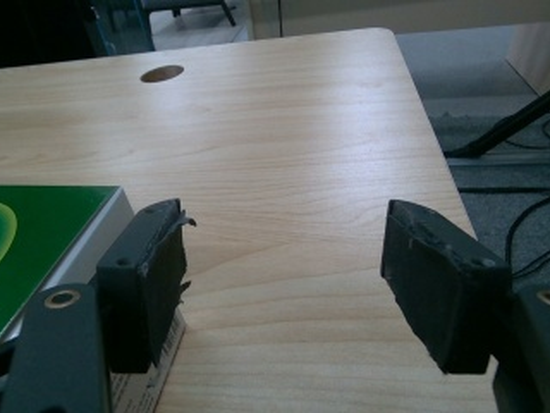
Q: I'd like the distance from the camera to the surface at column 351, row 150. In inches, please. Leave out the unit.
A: 9.6
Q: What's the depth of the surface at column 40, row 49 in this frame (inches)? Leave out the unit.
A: 45.5
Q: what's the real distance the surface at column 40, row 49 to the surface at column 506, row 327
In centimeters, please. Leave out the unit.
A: 145.1
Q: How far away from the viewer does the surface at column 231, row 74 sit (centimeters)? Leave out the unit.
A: 37.4
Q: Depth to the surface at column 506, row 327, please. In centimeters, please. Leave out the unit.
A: 6.6
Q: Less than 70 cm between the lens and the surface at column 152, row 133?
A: yes
